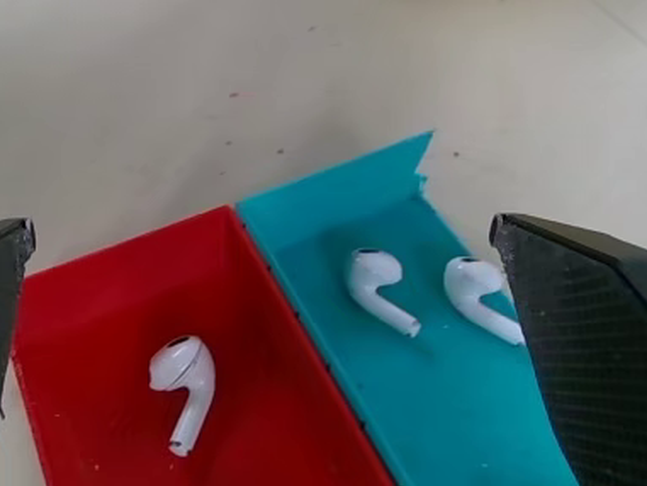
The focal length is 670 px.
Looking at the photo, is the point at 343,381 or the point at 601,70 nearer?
the point at 343,381

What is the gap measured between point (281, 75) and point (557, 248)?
0.221 metres

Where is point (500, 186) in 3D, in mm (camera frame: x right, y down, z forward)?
(67, -22, 270)

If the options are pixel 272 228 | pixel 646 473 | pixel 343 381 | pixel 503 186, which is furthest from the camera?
pixel 503 186

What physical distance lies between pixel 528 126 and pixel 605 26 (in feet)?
0.300

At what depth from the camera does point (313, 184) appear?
0.216 metres

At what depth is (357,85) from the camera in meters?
0.297

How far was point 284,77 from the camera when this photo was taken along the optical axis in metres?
0.293

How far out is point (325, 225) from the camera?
0.231 m

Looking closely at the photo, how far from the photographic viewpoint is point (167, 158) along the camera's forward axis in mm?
258

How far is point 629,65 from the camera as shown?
1.060ft

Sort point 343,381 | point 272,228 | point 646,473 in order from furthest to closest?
1. point 272,228
2. point 343,381
3. point 646,473

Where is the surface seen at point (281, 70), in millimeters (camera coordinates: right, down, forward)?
(-19, -77, 296)

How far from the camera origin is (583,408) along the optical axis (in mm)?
87

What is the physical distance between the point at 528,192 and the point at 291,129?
0.095 meters

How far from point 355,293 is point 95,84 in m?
0.150

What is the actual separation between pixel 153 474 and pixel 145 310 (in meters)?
0.049

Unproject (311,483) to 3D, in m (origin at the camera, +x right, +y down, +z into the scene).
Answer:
(-0.004, 0.064, 0.186)

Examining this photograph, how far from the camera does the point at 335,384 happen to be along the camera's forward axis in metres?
0.170

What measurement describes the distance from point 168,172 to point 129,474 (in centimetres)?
11.5

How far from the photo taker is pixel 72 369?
0.197 meters

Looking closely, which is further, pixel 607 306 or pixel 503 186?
pixel 503 186
